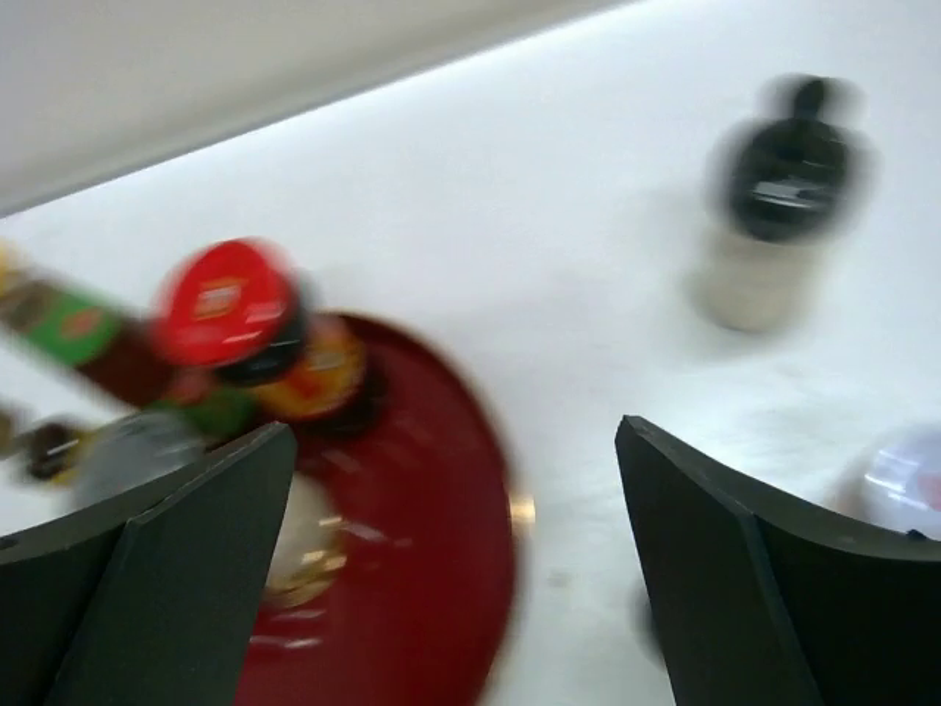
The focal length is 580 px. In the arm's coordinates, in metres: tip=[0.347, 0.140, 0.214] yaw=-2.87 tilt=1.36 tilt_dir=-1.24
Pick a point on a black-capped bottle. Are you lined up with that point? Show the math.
Black-capped bottle: pixel (774, 206)
Spot straight below the gripper: (564, 550)
Offset right in the image ≈ 0.118 m
Offset up in the image ≈ 0.123 m
Image right, in the arm's axes = (cos(yaw), sin(yaw)) = (cos(-2.87), sin(-2.87)) = (-0.963, -0.268)
Image up, in the arm's axes = (-sin(yaw), cos(yaw)) = (0.268, -0.963)
Move = offset right × image right + offset up × image up = 0.118 × (-0.963, -0.268) + 0.123 × (0.268, -0.963) = (-0.081, -0.150) m
Goal = tip + move = (0.347, 0.140) + (-0.081, -0.150) = (0.266, -0.010) m
Distance to move = √((-0.081)² + (-0.150)²) = 0.170 m
Lined up (within 0.02 m)? 0.170 ≥ 0.02, so no
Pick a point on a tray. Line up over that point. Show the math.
Tray: pixel (459, 443)
Spot straight below the gripper: (564, 550)
Offset right in the image ≈ -0.058 m
Offset up in the image ≈ 0.065 m
Image right, in the arm's axes = (cos(yaw), sin(yaw)) = (cos(-2.87), sin(-2.87)) = (-0.963, -0.268)
Image up, in the arm's axes = (-sin(yaw), cos(yaw)) = (0.268, -0.963)
Move = offset right × image right + offset up × image up = -0.058 × (-0.963, -0.268) + 0.065 × (0.268, -0.963) = (0.073, -0.047) m
Goal = tip + move = (0.347, 0.140) + (0.073, -0.047) = (0.420, 0.093) m
Distance to move = √(0.073² + (-0.047)²) = 0.087 m
Lined up to begin with (within 0.02 m)? 0.087 ≥ 0.02, so no
